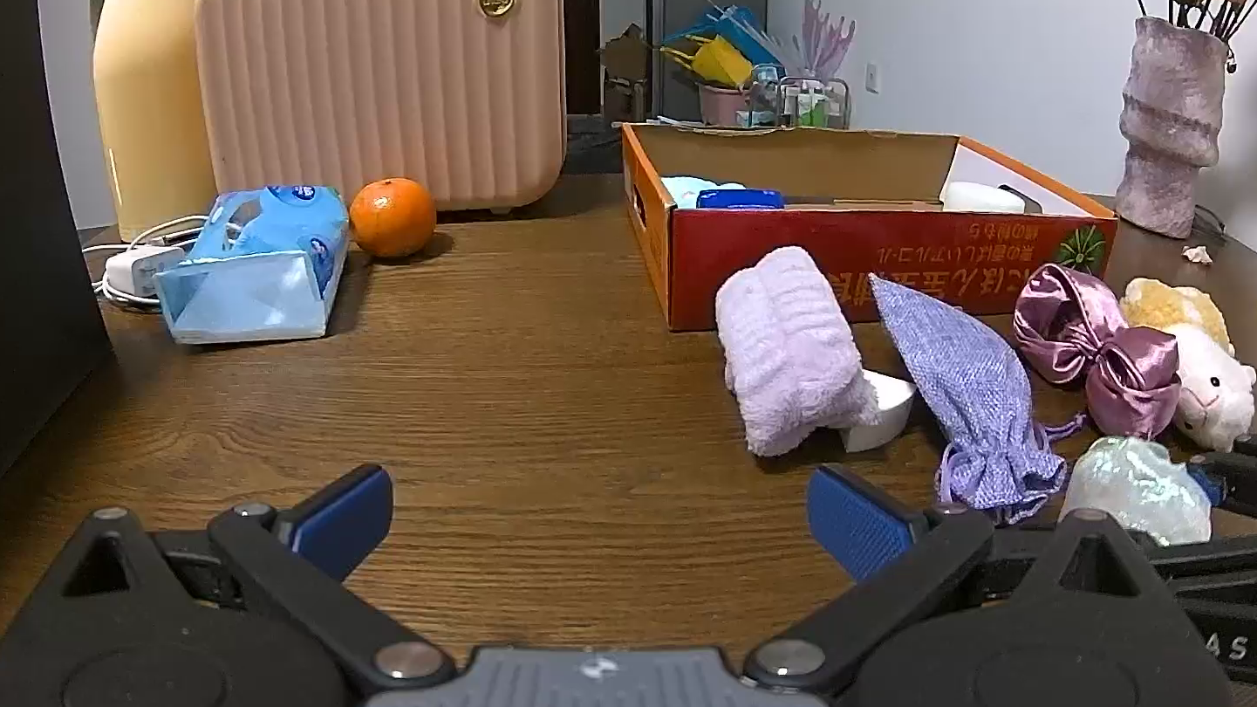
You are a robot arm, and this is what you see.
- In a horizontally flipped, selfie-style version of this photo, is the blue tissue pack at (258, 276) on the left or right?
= right
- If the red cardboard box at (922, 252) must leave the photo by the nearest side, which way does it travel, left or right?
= right
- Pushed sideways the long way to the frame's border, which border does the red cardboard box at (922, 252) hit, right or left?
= left
